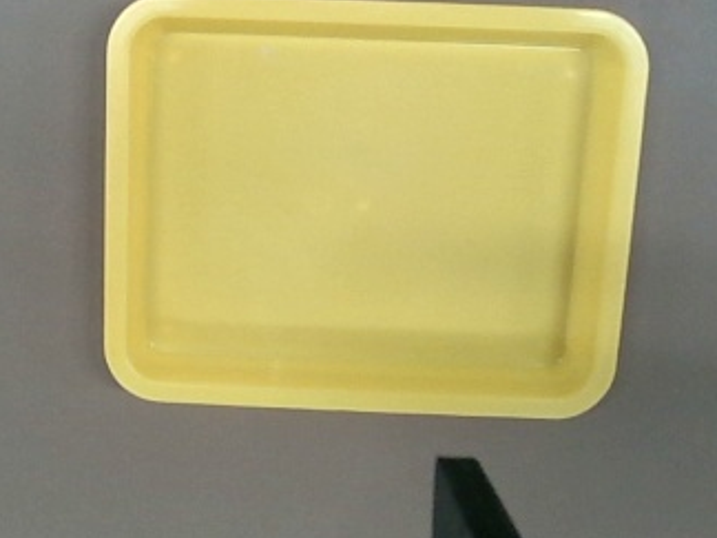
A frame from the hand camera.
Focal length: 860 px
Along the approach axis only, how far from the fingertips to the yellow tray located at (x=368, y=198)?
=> 40.6 centimetres
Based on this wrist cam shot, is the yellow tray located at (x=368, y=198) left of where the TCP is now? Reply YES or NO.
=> NO
